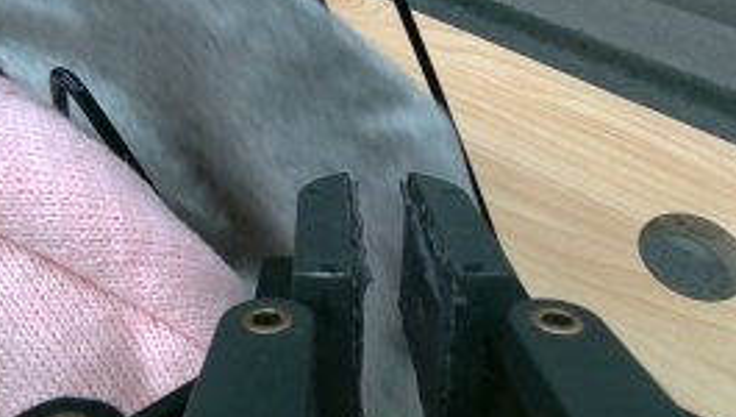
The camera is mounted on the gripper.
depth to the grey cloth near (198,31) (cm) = 13
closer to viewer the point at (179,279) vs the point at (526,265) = point at (179,279)
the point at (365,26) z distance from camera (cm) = 41
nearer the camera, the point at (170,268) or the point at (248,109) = point at (170,268)
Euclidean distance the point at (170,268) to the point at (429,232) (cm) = 5
